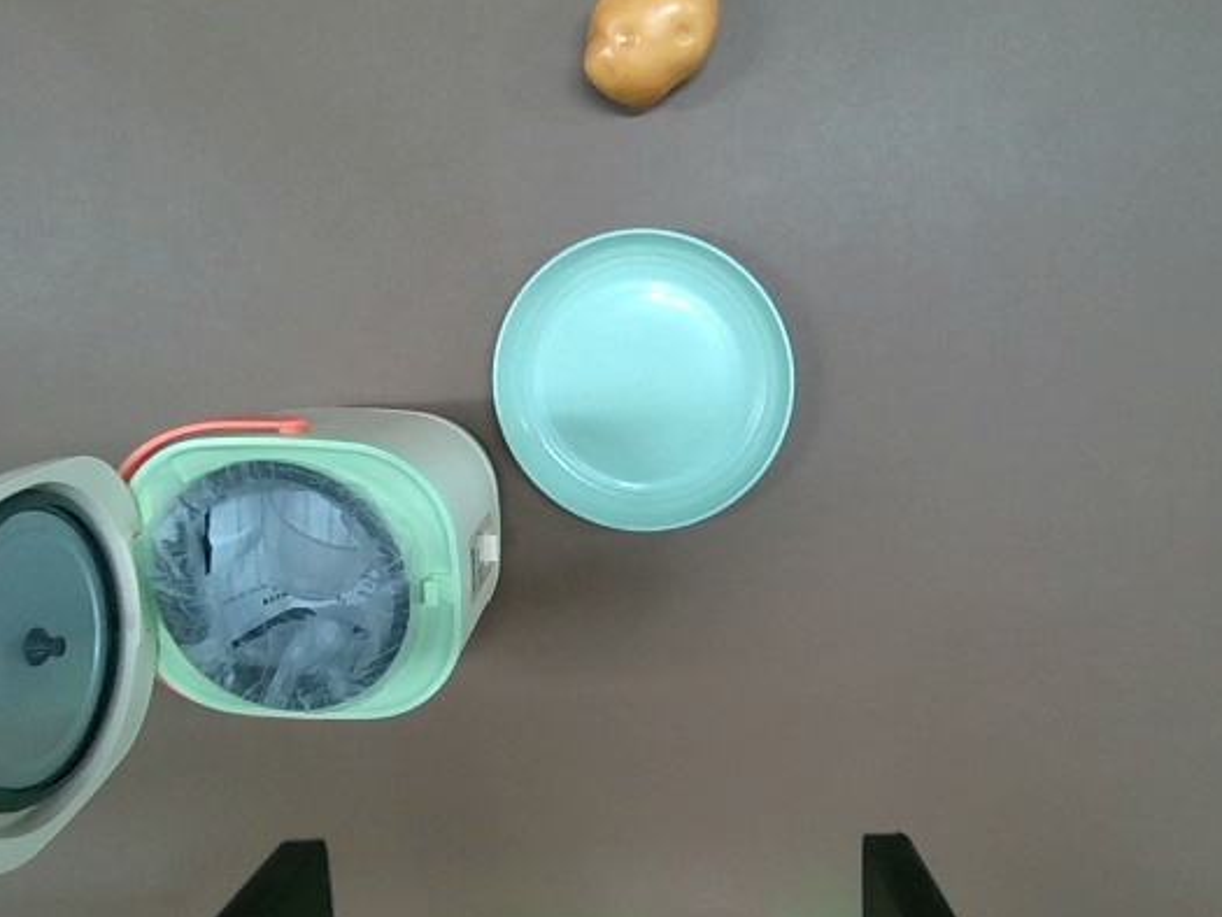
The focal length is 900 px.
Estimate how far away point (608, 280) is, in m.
0.594
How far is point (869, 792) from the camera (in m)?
0.698
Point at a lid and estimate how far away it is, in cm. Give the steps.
Location: (29, 631)
Edges: (31, 468), (31, 855)
Apparent span = 855 − 468 = 387 px
Actual span ≈ 17.3 cm
Distance from the camera = focal length × actual span / apparent span = 900 × 17.3 / 387 = 40.2 cm
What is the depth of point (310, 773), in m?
0.713
